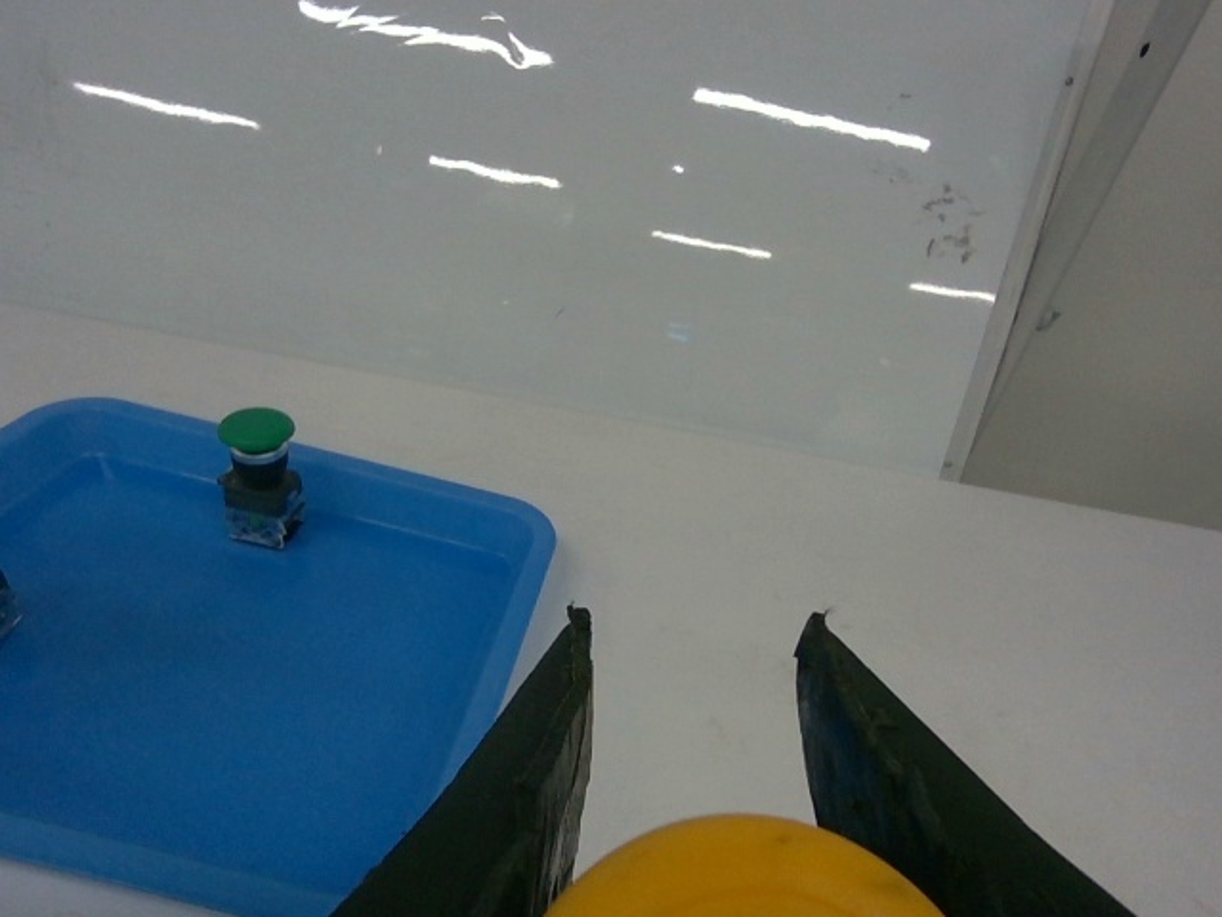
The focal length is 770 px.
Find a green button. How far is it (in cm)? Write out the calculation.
Pixel: (256, 430)
Opposite edges: (218, 430), (294, 430)
Size in the image = 294 - 218 = 76 px
Actual size: about 3.8 cm
Depth = focal length * actual size / size in the image = 770 * 3.8 / 76 = 38.5 cm
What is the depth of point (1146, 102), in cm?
53.6
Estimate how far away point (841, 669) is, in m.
0.087
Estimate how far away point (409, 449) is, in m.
0.552
